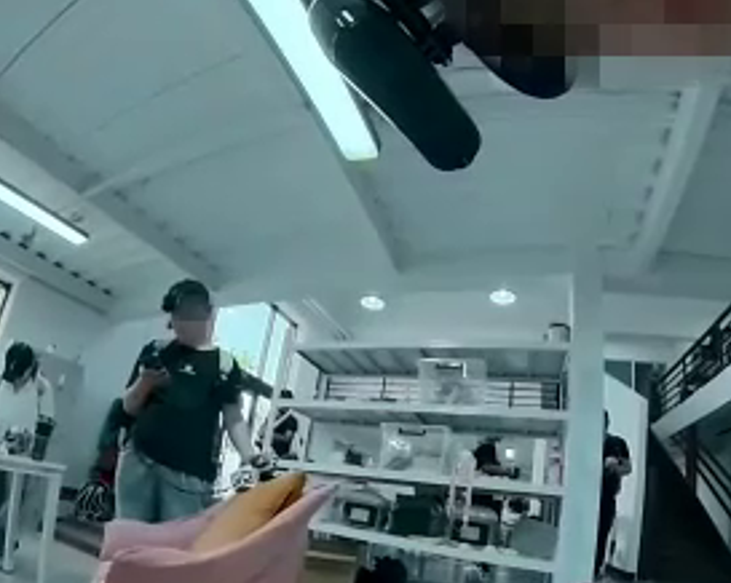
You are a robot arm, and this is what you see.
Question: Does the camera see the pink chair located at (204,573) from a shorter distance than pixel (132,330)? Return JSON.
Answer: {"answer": true}

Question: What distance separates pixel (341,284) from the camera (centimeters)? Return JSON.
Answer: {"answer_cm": 368.9}

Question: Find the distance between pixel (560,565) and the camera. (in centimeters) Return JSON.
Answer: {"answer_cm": 166.4}

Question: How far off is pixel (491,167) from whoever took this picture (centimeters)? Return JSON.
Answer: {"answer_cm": 261.2}

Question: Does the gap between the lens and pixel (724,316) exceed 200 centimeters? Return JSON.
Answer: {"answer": true}

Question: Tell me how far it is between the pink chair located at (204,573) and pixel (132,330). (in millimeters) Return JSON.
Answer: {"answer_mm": 5169}

